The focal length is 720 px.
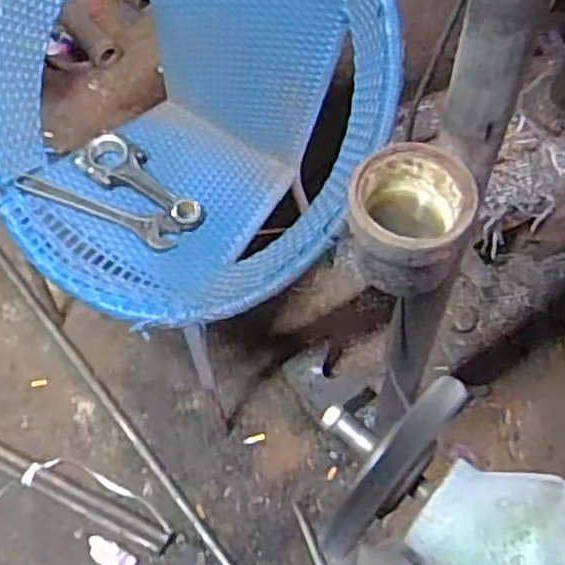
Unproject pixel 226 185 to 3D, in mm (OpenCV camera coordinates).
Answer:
(-102, -178, 1318)

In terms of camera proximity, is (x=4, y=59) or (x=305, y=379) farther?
(x=305, y=379)

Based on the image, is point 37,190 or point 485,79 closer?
point 485,79

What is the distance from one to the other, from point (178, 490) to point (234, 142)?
71.1 cm

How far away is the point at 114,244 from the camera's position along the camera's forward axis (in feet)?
4.19

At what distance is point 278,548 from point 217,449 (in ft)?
0.78

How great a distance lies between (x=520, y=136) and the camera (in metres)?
1.58

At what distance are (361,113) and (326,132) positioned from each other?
17.1 cm

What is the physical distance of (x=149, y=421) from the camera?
156.4cm

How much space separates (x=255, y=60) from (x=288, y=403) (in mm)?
707

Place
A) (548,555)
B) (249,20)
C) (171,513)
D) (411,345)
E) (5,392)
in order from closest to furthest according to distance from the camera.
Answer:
1. (548,555)
2. (411,345)
3. (249,20)
4. (171,513)
5. (5,392)

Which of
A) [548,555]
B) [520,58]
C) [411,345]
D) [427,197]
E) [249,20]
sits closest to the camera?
[548,555]

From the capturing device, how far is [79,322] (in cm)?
172.2

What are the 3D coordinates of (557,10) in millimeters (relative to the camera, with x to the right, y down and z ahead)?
(527, -521, 1343)

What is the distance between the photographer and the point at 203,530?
57.85 inches

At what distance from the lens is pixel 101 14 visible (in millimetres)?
2265

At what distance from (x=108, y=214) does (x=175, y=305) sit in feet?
0.84

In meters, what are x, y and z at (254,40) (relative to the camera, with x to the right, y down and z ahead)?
(-0.049, -0.425, 1.247)

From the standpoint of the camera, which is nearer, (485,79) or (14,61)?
(485,79)

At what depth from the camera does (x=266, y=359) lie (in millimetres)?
1670

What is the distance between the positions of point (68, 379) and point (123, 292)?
20.51 inches

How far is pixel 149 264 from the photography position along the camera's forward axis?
125.3 centimetres

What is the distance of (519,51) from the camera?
20.99 inches
